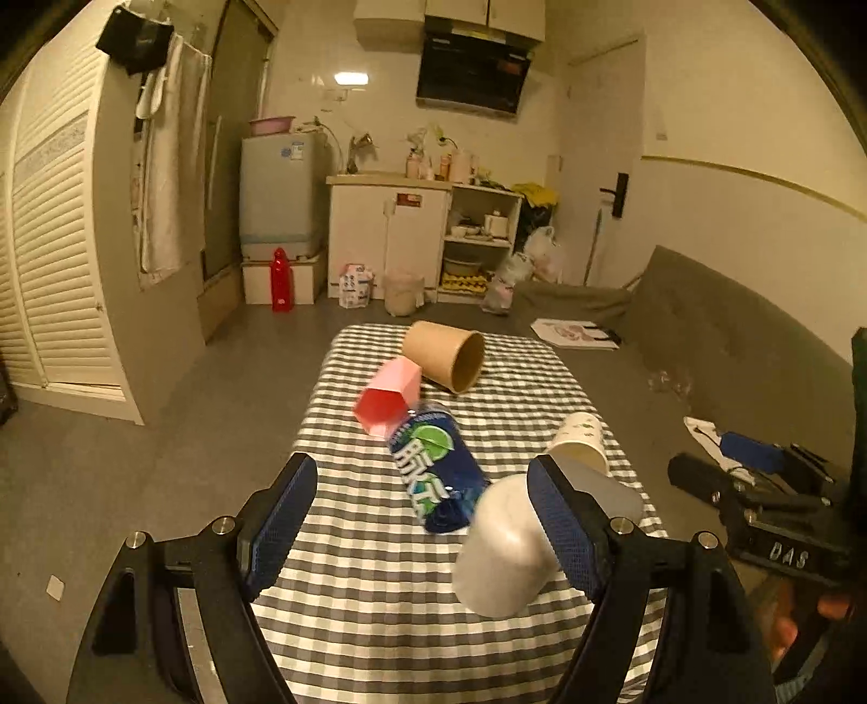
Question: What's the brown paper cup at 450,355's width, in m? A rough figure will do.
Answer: 0.07m

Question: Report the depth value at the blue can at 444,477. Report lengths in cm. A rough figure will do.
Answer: 24cm

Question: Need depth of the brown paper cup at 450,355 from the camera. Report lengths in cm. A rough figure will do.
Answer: 41cm

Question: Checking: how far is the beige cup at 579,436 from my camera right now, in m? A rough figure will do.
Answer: 0.29m

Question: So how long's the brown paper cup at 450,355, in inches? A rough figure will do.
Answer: 5in

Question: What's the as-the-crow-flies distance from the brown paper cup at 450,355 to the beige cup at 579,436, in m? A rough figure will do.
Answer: 0.18m

